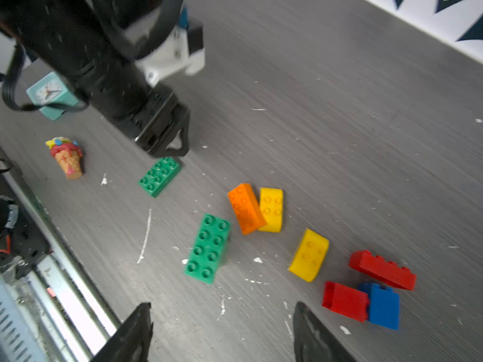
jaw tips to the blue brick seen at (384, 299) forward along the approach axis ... 4.4 inches
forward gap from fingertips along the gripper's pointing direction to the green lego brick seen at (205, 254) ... 4.3 inches
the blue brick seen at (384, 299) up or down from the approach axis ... down
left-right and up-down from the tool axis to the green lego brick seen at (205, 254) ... left by 0.9 inches, down by 2.7 inches
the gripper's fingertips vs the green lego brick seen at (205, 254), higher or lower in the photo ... lower
